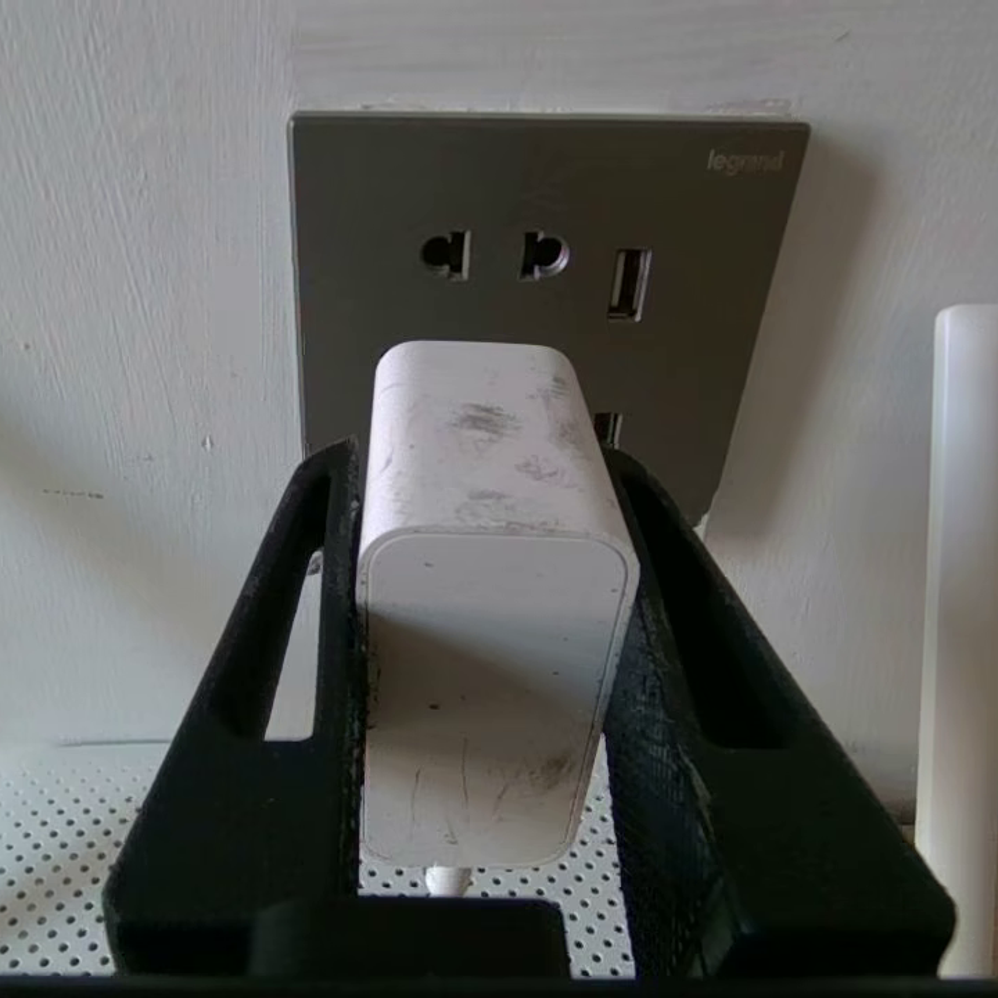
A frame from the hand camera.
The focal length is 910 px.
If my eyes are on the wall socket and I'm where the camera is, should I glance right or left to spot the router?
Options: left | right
left
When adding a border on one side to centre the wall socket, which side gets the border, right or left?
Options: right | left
right
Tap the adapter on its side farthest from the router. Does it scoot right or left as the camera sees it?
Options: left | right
left
